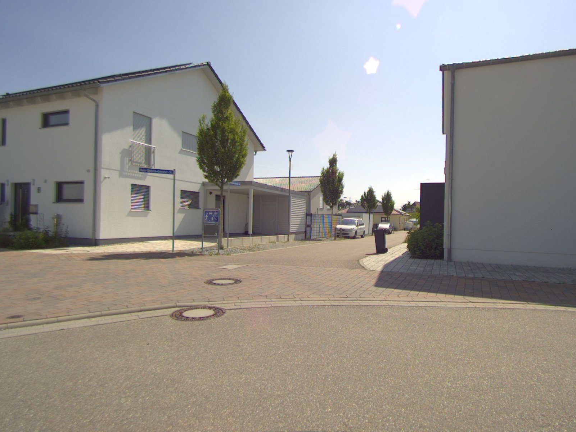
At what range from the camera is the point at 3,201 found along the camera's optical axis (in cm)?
1725

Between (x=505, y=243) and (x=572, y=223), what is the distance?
1.81 meters

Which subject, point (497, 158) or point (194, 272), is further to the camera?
point (497, 158)

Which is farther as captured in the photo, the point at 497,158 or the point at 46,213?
the point at 46,213

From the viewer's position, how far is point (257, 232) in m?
23.6

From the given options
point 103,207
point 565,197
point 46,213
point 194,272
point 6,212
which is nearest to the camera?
point 194,272

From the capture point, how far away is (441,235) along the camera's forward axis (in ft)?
36.6

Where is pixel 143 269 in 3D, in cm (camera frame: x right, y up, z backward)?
(-341, -121, -863)

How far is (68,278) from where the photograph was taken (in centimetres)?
734

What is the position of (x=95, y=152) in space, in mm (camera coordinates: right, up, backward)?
(-7569, 2399, -14570)

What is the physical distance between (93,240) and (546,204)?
16.1 metres

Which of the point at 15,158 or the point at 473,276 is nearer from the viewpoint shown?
the point at 473,276

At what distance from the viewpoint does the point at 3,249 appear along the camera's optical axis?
1207 centimetres

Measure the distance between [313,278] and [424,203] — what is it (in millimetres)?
9004

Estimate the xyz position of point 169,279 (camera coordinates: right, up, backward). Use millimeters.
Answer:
(-2414, -1246, -7442)

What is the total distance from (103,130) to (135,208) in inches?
132

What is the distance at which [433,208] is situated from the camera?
47.8ft

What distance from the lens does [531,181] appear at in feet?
33.3

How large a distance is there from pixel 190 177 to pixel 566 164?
16368 mm

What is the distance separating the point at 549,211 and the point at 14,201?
2156cm

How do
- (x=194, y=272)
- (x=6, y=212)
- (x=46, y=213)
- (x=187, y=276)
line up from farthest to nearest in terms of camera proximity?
(x=6, y=212), (x=46, y=213), (x=194, y=272), (x=187, y=276)

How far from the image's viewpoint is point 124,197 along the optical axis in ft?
51.3

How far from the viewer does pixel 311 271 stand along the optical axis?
27.9ft
